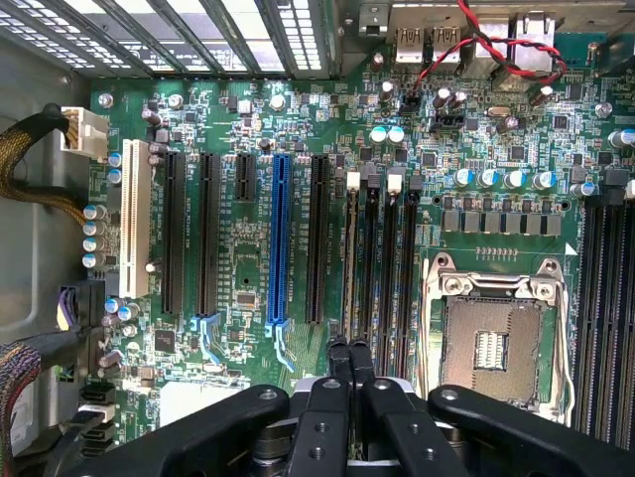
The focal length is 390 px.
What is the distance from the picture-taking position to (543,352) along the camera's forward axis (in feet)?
0.68

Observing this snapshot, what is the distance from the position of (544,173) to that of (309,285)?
0.13 m

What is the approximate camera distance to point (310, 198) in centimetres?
20.8

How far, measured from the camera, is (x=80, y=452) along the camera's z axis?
22.4cm

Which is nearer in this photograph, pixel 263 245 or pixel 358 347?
pixel 358 347

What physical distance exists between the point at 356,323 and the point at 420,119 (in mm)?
114

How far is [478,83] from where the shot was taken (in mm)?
204

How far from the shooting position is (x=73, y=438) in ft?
0.67

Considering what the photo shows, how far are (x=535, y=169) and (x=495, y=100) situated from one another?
4.2 cm

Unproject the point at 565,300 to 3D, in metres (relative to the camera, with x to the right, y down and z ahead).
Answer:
(0.130, 0.030, 0.202)

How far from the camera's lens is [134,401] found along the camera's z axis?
0.748 ft

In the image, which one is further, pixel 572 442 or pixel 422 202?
pixel 422 202

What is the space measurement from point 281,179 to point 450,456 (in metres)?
0.16

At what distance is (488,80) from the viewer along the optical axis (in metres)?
0.20

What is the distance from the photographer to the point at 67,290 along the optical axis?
7.92 inches

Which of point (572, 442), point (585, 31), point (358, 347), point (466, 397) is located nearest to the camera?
point (572, 442)

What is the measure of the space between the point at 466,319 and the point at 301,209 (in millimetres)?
107

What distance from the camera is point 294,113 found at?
8.41 inches

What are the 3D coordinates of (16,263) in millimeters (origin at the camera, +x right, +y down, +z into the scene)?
(-147, 10, 188)

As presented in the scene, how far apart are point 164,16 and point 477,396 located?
0.570 feet

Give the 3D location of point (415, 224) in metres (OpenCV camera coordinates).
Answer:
(0.052, -0.010, 0.206)

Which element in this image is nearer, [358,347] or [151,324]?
[358,347]

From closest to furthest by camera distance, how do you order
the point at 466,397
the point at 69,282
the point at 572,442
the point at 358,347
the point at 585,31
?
the point at 572,442 → the point at 466,397 → the point at 358,347 → the point at 585,31 → the point at 69,282
